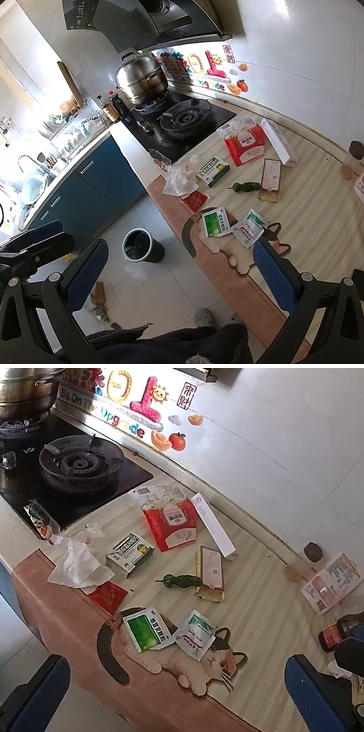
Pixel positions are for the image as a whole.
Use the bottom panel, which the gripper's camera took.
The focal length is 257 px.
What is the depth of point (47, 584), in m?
0.431
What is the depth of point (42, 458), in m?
0.579
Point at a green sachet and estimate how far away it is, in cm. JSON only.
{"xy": [147, 630], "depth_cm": 44.8}
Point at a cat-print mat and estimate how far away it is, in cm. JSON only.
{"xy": [209, 663], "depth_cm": 45.9}
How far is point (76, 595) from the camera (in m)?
0.436
